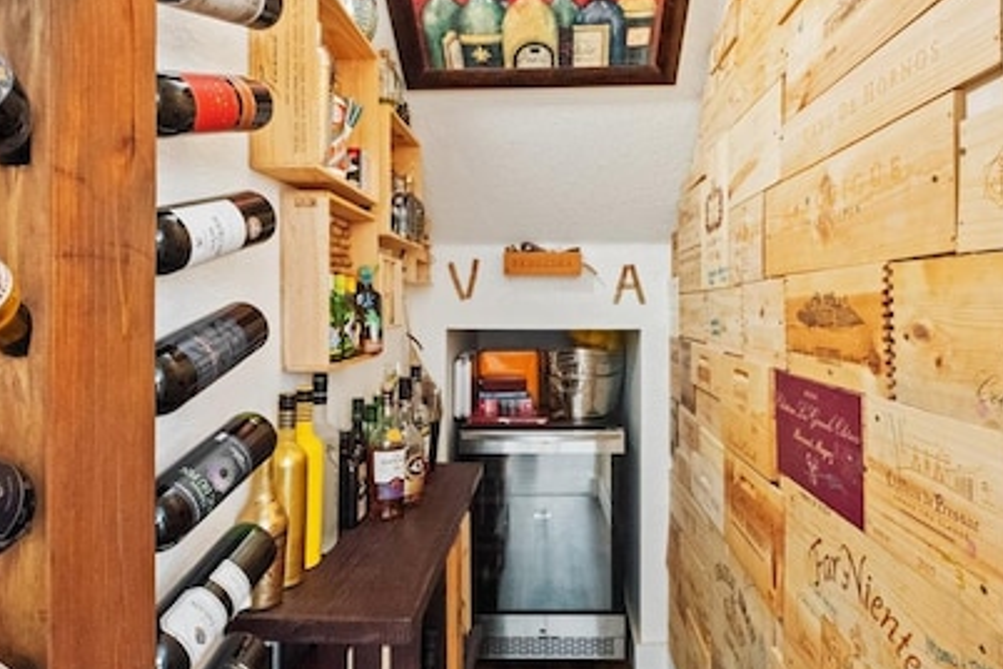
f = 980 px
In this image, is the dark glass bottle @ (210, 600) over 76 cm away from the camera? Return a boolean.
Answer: true
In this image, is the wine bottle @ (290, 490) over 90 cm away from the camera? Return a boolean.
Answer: true
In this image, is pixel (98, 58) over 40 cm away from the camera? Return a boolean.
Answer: true
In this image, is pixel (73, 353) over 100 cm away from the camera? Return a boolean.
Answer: false
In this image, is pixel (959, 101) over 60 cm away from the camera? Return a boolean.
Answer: true
